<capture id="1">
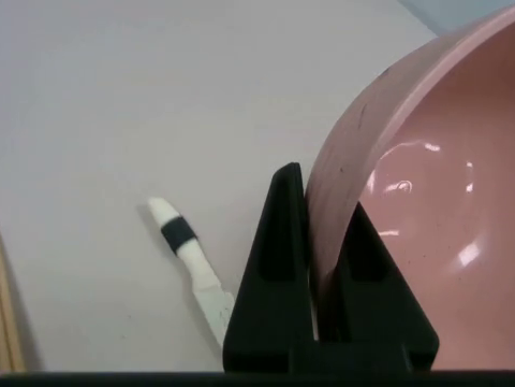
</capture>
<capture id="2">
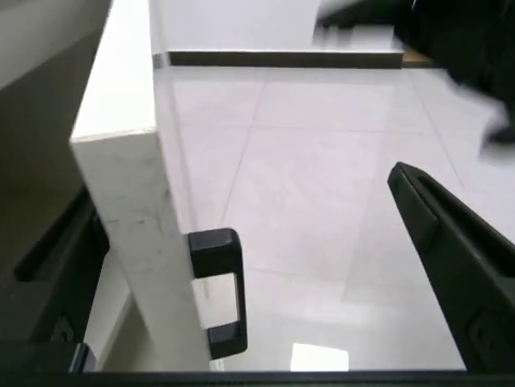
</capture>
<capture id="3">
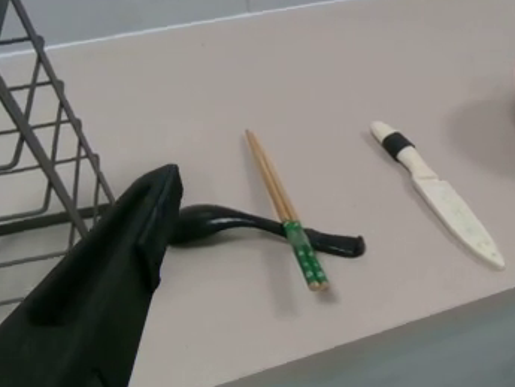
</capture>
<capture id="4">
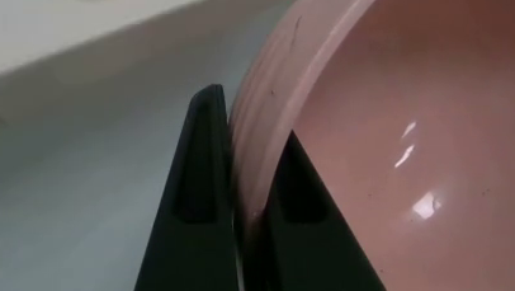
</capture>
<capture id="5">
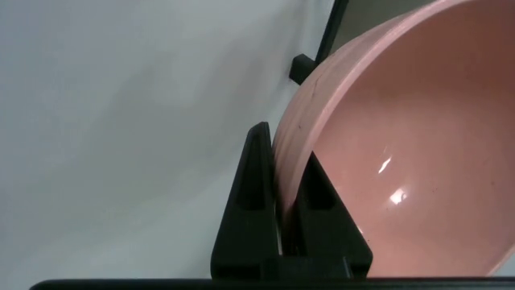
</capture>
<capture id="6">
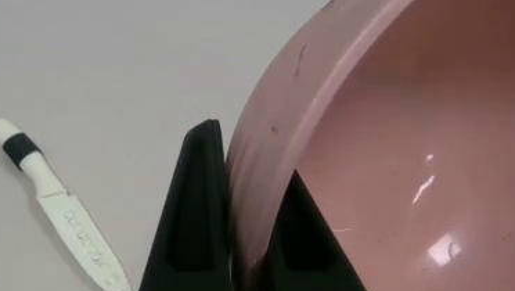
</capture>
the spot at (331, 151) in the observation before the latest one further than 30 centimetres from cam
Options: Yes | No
No
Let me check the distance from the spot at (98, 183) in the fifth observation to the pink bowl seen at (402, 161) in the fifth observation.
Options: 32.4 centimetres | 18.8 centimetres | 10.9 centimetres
18.8 centimetres
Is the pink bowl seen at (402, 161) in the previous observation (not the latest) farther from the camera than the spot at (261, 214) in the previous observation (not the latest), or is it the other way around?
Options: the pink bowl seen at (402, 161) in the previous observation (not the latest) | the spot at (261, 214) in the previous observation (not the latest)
the pink bowl seen at (402, 161) in the previous observation (not the latest)
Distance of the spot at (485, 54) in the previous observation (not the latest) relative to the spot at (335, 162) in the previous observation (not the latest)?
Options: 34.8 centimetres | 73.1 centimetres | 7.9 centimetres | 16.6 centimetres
7.9 centimetres
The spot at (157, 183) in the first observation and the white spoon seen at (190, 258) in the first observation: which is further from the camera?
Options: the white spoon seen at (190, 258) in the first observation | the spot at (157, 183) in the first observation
the spot at (157, 183) in the first observation
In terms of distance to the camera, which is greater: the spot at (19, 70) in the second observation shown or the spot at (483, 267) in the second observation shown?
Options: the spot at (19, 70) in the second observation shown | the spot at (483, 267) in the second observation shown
the spot at (19, 70) in the second observation shown
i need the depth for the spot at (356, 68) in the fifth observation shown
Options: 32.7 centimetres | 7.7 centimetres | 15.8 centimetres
7.7 centimetres
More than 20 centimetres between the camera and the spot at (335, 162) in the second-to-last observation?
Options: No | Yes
No
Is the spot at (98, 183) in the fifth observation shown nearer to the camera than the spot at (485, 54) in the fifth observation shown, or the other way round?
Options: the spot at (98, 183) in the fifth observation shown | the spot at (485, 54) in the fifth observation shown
the spot at (485, 54) in the fifth observation shown
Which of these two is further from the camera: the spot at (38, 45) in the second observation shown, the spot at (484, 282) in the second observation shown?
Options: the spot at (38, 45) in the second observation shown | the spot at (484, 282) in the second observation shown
the spot at (38, 45) in the second observation shown
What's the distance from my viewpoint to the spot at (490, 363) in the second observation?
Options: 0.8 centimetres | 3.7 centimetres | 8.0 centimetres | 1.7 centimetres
8.0 centimetres
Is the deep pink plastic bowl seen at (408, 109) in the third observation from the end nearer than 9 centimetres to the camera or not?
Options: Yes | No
No
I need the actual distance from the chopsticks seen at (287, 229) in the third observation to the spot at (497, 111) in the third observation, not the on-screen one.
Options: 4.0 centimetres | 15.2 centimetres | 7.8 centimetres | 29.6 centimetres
29.6 centimetres
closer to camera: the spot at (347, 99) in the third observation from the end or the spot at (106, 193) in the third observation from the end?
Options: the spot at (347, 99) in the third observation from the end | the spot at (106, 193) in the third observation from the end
the spot at (347, 99) in the third observation from the end
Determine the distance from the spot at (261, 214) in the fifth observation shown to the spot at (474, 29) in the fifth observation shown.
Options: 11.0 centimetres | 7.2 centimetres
11.0 centimetres
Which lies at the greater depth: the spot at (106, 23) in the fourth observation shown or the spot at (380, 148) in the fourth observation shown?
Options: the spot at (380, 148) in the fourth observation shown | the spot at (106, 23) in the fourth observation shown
the spot at (380, 148) in the fourth observation shown
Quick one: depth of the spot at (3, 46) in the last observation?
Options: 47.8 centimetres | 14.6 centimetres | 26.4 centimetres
47.8 centimetres
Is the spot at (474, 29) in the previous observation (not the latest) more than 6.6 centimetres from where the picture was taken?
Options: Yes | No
Yes
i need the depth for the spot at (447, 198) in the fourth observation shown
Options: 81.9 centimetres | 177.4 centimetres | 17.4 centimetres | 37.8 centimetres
17.4 centimetres
